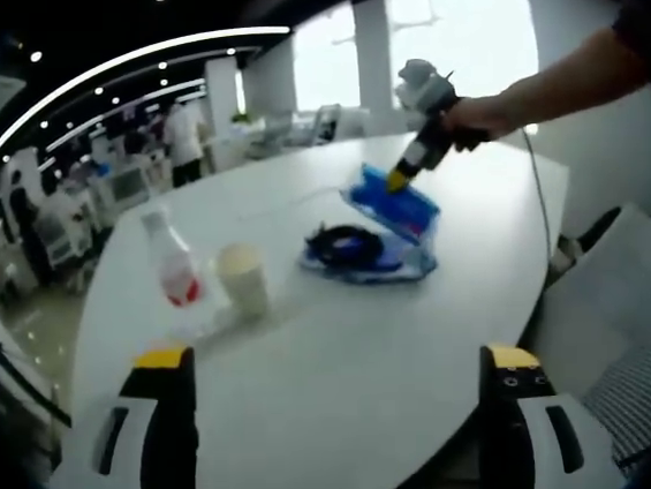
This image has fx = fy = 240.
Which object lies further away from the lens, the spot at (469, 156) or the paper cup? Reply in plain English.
The spot at (469, 156), I'd say.
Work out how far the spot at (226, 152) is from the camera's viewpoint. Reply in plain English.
2767 mm, roughly.
